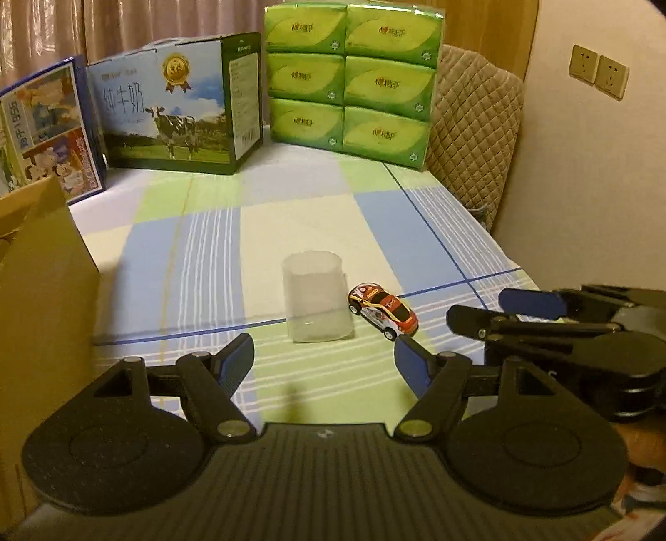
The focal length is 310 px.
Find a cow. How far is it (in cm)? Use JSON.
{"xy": [174, 128], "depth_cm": 38.1}
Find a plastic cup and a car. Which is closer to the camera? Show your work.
Plastic cup: at (313, 279), depth ≈ 28.7 cm
Car: at (382, 308), depth ≈ 24.7 cm
Comparison: 24.7 < 28.7
Closer: car
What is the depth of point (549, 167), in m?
0.646
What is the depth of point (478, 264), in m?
0.319
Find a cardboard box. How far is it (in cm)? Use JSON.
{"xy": [179, 104], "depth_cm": 35.3}
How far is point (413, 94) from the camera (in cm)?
37.9
